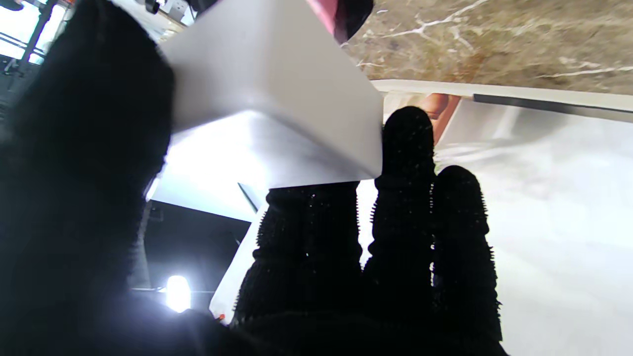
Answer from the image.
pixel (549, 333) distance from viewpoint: 41.4 centimeters
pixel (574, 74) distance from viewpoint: 38.8 centimeters
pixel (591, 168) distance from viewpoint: 44.3 centimeters
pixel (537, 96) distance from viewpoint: 48.6 centimeters
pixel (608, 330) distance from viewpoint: 36.8 centimeters
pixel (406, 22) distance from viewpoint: 46.1 centimeters
